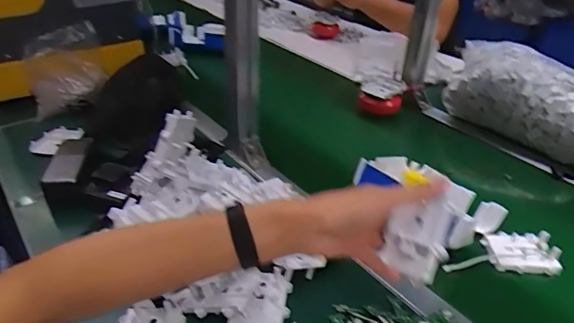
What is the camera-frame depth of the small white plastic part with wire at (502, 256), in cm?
60.3
